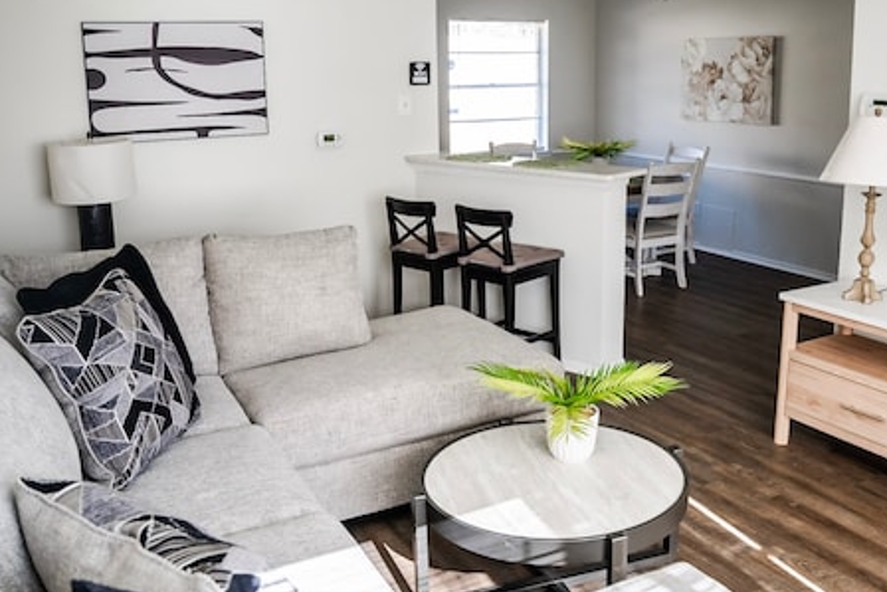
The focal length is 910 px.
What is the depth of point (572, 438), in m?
2.584
